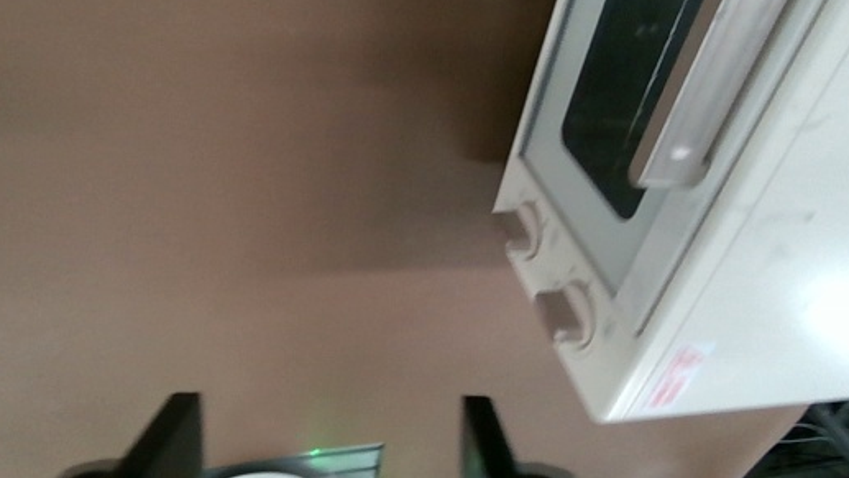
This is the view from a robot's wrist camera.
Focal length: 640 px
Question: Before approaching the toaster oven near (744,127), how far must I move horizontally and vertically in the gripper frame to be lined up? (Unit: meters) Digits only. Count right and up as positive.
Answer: [0.146, 0.067]

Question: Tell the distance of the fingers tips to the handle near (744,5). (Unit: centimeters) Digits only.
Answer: 19.0

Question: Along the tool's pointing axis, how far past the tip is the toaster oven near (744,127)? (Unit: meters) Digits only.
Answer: 0.093

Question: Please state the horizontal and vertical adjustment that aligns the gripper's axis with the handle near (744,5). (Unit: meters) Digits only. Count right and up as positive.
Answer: [0.135, 0.109]

